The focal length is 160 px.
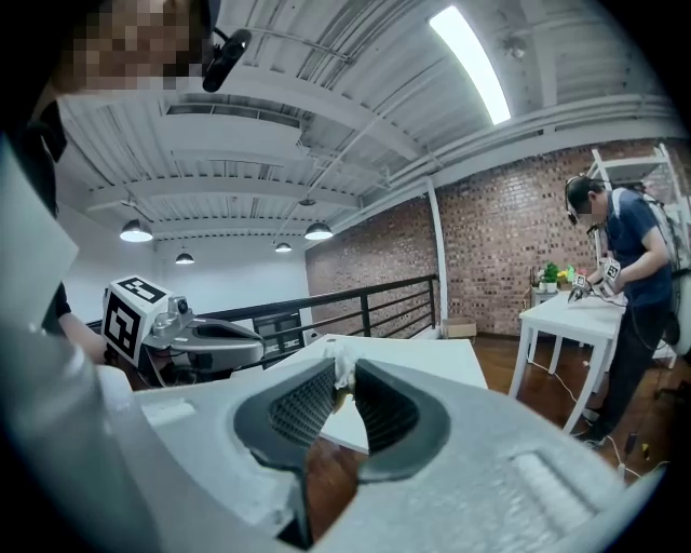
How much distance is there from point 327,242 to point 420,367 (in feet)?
16.831

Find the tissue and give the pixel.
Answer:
[342, 365]

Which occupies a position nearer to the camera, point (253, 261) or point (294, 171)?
point (294, 171)

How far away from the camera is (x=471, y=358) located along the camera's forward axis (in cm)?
50.1

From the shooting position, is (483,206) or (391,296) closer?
(483,206)

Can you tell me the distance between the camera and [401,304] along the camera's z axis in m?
3.222

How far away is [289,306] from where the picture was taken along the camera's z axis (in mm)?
1163

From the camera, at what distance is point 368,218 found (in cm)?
370.3

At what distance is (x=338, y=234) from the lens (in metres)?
4.777

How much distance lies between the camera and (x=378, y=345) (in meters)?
0.779

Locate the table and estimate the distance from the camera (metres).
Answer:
(432, 361), 0.550 metres

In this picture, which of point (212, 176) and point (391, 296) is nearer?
point (212, 176)

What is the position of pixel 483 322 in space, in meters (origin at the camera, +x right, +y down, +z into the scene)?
(2.011, 0.632, 1.964)

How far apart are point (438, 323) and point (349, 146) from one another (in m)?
2.903

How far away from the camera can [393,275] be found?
3.314m

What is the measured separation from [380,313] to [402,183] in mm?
2800

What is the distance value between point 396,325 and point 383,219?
7.477 ft

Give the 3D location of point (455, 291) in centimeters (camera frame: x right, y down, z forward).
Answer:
(170.6, 18.2, 230.3)

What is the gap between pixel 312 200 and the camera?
8.529ft
